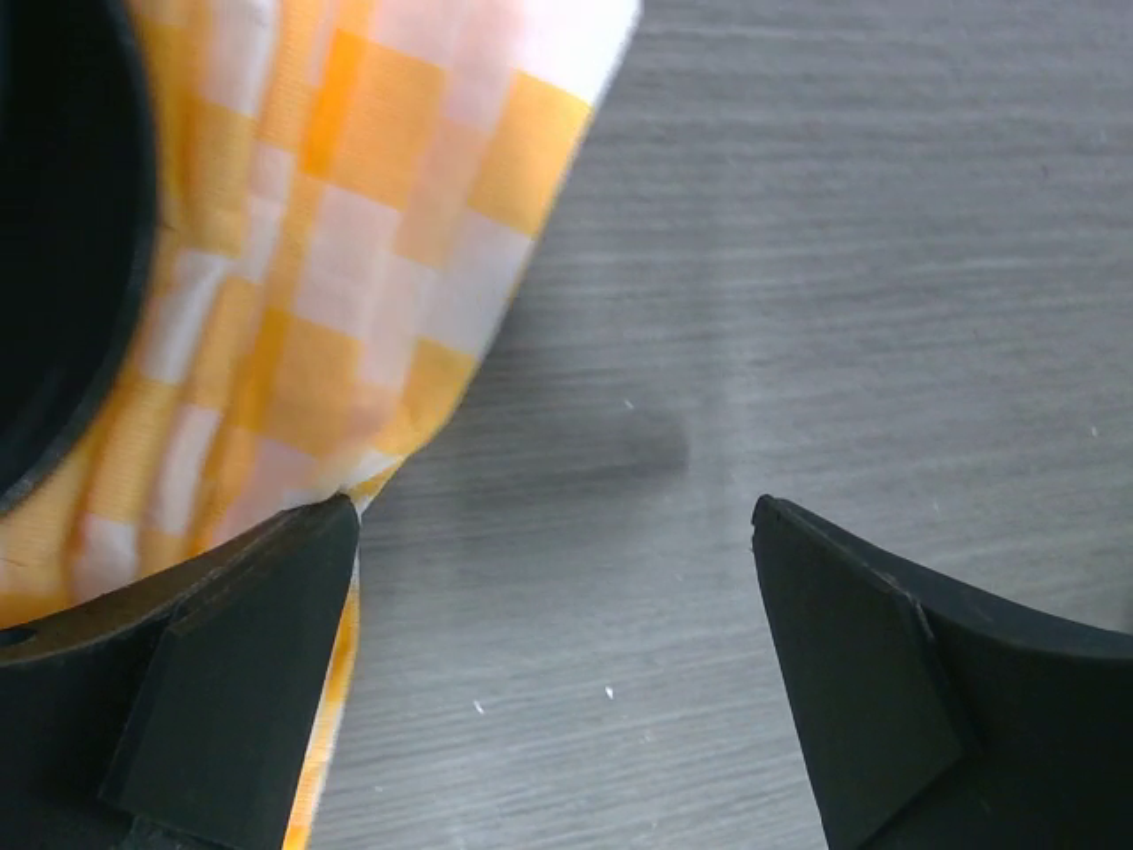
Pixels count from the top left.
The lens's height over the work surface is 5.9 inches.
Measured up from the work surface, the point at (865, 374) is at 0.0 inches.
